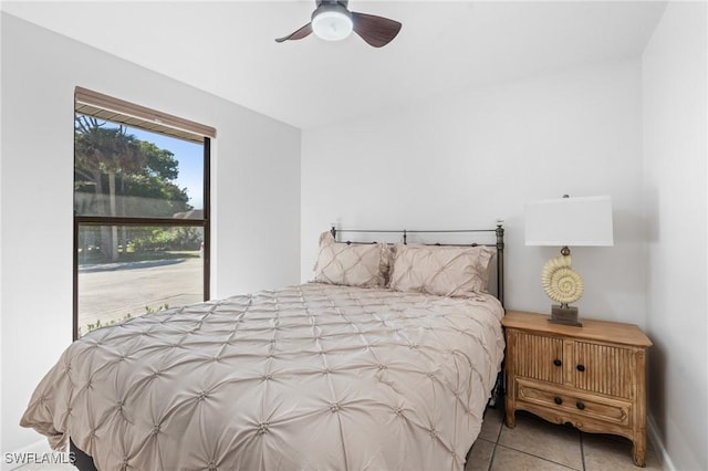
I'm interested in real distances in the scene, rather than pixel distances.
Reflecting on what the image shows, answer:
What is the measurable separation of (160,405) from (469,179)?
106 inches

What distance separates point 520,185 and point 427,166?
0.83m

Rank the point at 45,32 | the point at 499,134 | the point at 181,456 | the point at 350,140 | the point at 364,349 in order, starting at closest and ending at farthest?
the point at 181,456 < the point at 364,349 < the point at 45,32 < the point at 499,134 < the point at 350,140

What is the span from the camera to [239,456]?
0.88 metres

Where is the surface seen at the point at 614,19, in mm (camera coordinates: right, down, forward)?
(1534, -1274, 1974)

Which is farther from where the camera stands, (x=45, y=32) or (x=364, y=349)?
(x=45, y=32)

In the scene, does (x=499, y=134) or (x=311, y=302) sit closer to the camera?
(x=311, y=302)

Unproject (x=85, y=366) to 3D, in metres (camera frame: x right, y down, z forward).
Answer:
(-1.13, 0.55, 1.42)

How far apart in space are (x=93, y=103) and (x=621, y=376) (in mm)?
3797

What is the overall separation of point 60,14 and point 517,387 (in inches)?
144

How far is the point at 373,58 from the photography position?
2447 mm

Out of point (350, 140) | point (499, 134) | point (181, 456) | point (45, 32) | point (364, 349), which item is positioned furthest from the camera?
point (350, 140)

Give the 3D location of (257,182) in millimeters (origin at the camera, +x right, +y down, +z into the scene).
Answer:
(-1041, -565, 3604)

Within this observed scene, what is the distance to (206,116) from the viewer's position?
3.08 metres

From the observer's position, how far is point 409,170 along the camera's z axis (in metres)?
3.28

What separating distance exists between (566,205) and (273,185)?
2.82 metres

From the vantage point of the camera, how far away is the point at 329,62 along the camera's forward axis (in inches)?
99.2

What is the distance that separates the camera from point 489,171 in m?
2.85

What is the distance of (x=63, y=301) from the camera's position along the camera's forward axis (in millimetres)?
2211

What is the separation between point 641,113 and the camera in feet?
7.62

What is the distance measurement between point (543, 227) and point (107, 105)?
3.16 metres

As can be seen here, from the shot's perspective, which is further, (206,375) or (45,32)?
(45,32)

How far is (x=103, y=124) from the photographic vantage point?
2.54 meters
